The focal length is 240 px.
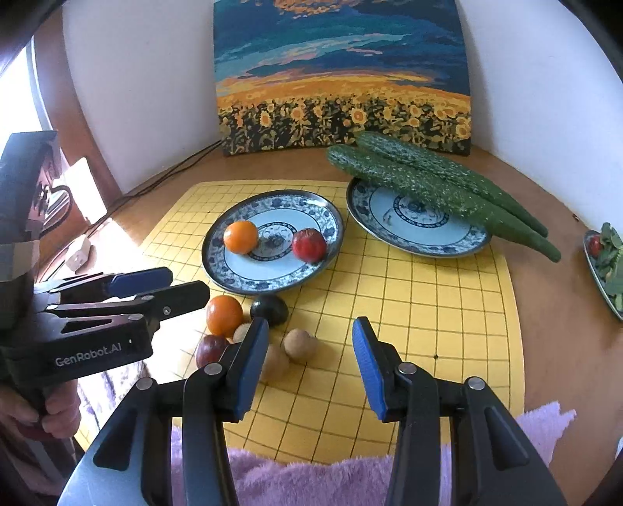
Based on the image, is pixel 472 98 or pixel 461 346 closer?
pixel 461 346

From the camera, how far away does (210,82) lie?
39.0 cm

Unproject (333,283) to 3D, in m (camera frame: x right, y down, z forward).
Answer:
(0.019, 0.019, 0.206)

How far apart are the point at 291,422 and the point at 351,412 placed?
41 mm

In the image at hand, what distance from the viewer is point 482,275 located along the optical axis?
0.188 metres

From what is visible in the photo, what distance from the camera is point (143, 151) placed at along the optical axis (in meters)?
0.417

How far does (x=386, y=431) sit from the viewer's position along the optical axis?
0.403 feet

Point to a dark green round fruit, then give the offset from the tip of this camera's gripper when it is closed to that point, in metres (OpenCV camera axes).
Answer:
(270, 308), offset (-0.032, -0.002, 0.042)

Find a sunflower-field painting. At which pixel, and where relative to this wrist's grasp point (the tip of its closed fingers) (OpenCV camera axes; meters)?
(343, 78), offset (0.052, -0.354, 0.196)

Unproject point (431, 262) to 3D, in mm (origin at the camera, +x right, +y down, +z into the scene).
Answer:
(112, 1, 207)

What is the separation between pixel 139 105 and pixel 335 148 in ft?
1.549

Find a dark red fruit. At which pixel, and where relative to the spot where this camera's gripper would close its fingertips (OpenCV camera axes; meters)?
(210, 349), offset (-0.070, 0.024, 0.016)

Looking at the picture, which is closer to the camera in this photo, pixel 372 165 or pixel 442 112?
pixel 372 165

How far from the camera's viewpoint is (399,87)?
1.031ft

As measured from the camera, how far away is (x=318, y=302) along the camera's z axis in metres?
0.196

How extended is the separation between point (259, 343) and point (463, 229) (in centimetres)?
23.2

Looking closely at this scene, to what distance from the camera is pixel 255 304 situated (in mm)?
173

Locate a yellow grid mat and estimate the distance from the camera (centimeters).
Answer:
(428, 311), 17.5 centimeters

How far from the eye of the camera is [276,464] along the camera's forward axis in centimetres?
11.0

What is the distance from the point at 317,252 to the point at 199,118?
0.479 m

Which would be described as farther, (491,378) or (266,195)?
(266,195)
